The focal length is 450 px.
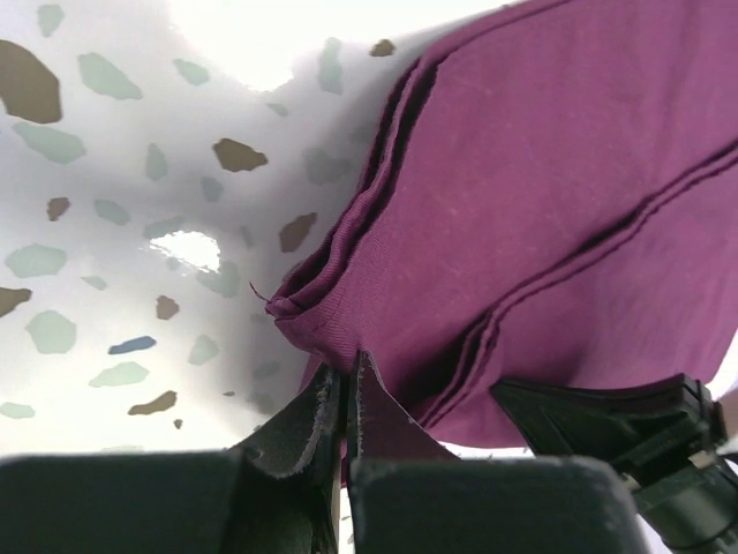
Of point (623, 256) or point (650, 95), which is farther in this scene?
point (623, 256)

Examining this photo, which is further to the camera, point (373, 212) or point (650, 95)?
point (650, 95)

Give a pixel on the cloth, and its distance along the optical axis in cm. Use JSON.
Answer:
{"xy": [554, 173], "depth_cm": 24.8}

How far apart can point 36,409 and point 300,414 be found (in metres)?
0.135

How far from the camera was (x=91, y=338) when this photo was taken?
0.163 m

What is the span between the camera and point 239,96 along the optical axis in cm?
14.8

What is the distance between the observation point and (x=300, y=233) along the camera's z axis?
0.610ft

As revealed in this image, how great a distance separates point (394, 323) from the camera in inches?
9.34

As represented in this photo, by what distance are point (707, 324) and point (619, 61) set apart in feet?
1.391

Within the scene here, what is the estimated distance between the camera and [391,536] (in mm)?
30

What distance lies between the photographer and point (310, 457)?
6.9 cm

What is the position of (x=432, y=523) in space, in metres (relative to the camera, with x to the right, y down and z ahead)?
(0.004, 0.017, 0.031)

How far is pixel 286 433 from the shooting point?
0.267ft

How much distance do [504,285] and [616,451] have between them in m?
0.123

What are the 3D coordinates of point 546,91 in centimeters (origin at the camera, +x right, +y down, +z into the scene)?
(8.1, -9.1, 21.4)

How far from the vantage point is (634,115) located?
0.847 ft

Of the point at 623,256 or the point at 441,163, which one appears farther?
the point at 623,256

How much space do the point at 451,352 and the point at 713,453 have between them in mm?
148
